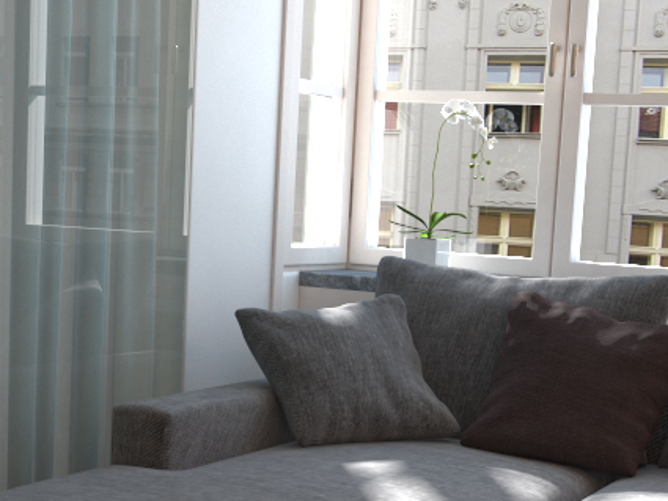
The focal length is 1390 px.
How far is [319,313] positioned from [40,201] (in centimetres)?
80

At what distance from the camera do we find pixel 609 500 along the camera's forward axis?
2913 millimetres

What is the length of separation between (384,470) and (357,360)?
0.47 metres

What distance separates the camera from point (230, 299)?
3.92 metres

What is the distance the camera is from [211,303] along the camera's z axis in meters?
3.84

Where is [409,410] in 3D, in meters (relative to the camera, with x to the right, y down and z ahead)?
(0.19, 0.40, 3.43)

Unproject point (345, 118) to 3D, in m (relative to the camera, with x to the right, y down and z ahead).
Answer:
(0.04, -0.42, 4.49)

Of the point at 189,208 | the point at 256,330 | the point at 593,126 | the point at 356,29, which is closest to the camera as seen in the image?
the point at 256,330

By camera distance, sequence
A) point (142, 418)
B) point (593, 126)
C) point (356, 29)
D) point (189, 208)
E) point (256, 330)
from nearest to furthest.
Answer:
point (142, 418), point (256, 330), point (189, 208), point (356, 29), point (593, 126)

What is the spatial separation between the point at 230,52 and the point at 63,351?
1.03 metres

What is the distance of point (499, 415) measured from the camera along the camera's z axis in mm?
3376

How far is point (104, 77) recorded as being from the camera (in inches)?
132

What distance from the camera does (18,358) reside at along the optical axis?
3116 millimetres

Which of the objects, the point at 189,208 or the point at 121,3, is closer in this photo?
the point at 121,3

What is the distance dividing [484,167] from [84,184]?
61.7 metres

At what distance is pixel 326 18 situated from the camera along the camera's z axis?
38741mm

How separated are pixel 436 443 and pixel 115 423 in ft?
2.72

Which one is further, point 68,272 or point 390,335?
point 390,335

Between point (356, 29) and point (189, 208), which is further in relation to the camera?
point (356, 29)

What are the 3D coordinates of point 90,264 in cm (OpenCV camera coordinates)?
(-58, 4, 334)

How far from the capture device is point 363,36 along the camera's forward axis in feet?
14.8

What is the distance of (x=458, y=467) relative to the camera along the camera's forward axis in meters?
3.14

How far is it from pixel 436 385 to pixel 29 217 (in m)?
1.14
